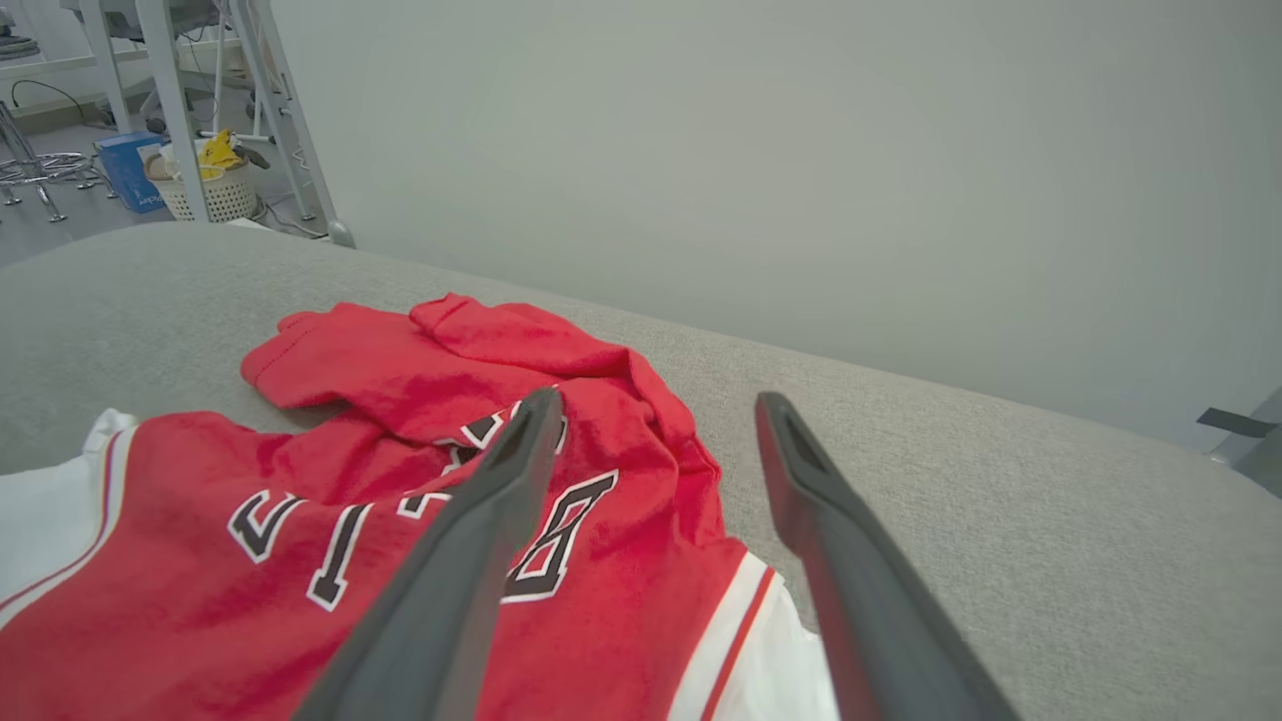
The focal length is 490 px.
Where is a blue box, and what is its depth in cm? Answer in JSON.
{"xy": [126, 148], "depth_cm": 131.9}
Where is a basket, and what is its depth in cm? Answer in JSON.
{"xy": [228, 188], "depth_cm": 128.4}
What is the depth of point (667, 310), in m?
0.627
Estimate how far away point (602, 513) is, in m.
0.211
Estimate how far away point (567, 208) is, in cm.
60.4
